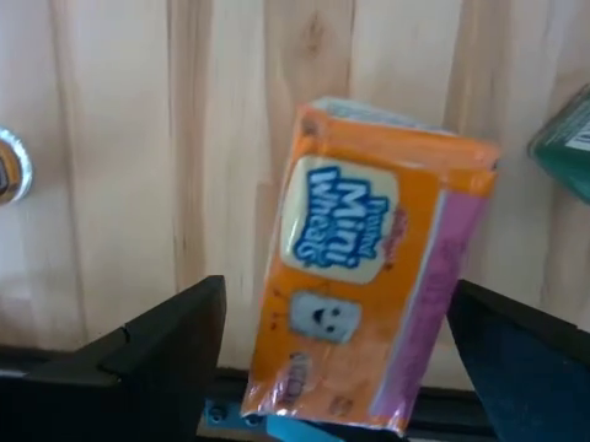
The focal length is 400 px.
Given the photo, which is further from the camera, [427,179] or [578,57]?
[578,57]

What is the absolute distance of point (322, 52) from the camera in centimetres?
18.7

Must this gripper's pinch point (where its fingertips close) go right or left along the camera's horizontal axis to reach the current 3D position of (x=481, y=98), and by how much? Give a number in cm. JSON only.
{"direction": "right", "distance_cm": 7.8}

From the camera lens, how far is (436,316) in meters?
0.084

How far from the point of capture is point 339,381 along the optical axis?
91mm

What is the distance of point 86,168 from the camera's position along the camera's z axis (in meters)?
0.208

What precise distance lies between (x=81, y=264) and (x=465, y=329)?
0.673 feet

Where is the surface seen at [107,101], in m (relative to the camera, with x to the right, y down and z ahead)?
(-0.093, -0.059, 0.198)

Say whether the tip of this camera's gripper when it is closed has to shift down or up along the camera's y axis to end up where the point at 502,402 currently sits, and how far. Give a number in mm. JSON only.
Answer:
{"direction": "down", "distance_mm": 18}

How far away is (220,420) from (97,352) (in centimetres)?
17.8

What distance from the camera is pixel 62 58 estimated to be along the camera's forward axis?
0.634 feet

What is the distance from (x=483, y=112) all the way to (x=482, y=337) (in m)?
0.138

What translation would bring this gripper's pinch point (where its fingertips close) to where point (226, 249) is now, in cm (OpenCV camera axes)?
(-4.9, -0.5, 10.7)

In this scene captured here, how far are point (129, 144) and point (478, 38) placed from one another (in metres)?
0.176

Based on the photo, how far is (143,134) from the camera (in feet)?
0.661

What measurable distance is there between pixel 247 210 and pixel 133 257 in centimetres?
7.0

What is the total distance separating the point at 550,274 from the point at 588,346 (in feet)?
0.556

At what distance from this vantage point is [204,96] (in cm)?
19.5

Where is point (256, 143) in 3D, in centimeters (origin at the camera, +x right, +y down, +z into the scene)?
(-1.9, -3.9, 20.0)

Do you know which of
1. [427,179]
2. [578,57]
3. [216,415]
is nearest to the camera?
[427,179]

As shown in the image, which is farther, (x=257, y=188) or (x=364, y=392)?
(x=257, y=188)

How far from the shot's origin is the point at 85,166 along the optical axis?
8.17 inches

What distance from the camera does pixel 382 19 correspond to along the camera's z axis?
182 millimetres

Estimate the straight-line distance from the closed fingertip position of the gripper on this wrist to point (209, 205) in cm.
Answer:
11.9

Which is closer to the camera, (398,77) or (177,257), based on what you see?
(398,77)

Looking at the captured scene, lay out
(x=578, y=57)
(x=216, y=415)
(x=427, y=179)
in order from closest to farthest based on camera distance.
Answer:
1. (x=427, y=179)
2. (x=578, y=57)
3. (x=216, y=415)

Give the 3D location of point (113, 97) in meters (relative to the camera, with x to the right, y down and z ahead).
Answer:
(-0.089, -0.061, 0.197)
